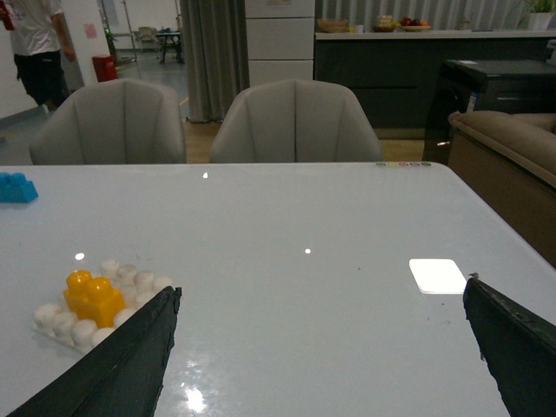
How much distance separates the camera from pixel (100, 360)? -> 7.0 centimetres.
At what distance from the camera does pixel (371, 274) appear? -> 51.3 centimetres.
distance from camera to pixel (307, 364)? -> 38.0 centimetres.
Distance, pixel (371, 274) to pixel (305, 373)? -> 19.6 centimetres.
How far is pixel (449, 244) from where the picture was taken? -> 58.0 centimetres.
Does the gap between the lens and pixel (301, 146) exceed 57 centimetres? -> Yes.
